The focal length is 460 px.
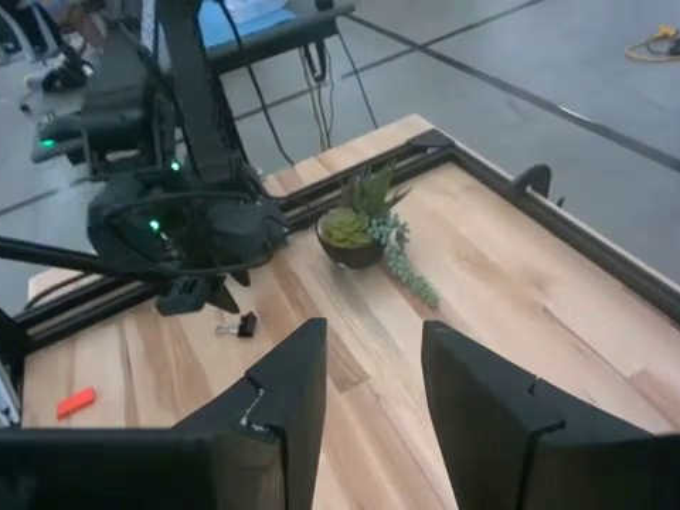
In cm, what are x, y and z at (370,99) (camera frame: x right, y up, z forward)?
(19.3, 99.4, 295.6)

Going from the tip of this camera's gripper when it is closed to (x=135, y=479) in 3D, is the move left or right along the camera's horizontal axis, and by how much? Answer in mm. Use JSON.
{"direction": "left", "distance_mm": 24}

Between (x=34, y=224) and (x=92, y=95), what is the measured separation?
2542 mm

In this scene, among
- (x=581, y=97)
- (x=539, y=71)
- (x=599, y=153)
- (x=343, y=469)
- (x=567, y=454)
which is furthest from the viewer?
(x=539, y=71)

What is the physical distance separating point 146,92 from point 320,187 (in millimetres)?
402

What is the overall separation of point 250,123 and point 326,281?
8.241 ft

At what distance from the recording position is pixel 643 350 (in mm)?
491

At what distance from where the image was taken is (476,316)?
559mm

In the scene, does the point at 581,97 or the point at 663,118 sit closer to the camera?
the point at 663,118

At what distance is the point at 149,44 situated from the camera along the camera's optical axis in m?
0.446

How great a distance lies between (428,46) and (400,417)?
3401 mm

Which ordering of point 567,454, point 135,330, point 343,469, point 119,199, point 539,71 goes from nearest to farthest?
point 567,454 < point 119,199 < point 343,469 < point 135,330 < point 539,71

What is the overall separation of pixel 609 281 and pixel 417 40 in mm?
3346

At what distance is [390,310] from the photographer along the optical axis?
1.931 ft

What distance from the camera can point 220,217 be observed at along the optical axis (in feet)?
1.593

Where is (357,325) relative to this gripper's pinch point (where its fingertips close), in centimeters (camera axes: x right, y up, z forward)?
(1.3, -6.9, 47.2)

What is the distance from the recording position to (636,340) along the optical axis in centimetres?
50.0

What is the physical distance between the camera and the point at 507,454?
6.5 centimetres

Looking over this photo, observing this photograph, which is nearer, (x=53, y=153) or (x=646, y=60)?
(x=53, y=153)

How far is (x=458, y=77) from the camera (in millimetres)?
2954

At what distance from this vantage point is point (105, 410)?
21.78 inches

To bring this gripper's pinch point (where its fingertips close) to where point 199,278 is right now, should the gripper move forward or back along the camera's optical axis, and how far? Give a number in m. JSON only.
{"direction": "forward", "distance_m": 0.363}

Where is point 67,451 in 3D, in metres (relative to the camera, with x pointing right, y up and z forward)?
(-0.021, -0.015, 0.034)

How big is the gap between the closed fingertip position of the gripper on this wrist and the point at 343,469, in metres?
0.398

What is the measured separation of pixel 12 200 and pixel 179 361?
9.282ft

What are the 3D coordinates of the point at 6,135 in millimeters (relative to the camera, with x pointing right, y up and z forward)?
(-2579, 924, 3469)

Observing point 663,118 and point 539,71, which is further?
point 539,71
